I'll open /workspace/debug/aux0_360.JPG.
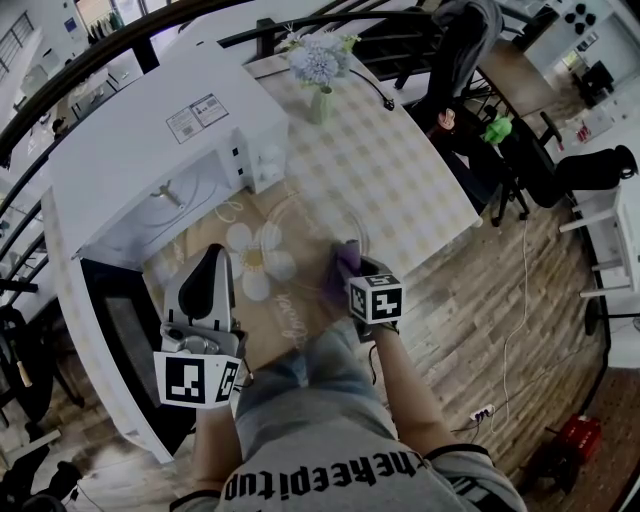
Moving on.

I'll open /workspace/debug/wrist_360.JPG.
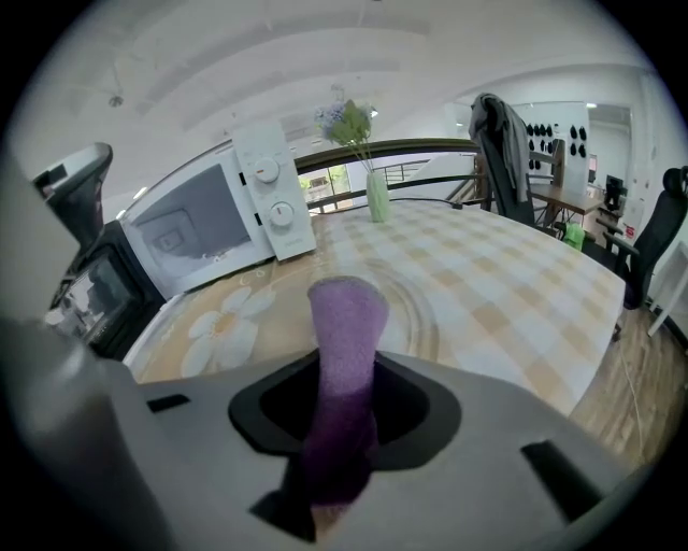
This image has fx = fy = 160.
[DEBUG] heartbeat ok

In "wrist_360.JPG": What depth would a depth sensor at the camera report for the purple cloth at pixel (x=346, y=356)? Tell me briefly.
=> Estimated at 86 mm.
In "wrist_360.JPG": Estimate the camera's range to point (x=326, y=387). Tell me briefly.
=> 82 mm or so.
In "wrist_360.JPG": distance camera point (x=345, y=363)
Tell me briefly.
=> That's 84 mm.
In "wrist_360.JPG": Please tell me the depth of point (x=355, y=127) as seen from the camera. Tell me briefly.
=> That's 270 mm.
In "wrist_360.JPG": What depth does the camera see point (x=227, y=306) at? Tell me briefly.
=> Roughly 231 mm from the viewpoint.
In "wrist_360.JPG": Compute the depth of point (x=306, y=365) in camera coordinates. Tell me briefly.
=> Maybe 79 mm.
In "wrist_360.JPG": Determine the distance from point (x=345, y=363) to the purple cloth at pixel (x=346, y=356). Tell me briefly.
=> Approximately 4 mm.
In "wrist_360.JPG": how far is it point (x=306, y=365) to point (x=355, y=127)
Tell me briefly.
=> They're about 399 mm apart.
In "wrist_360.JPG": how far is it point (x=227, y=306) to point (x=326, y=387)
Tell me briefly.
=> I'd say 238 mm.
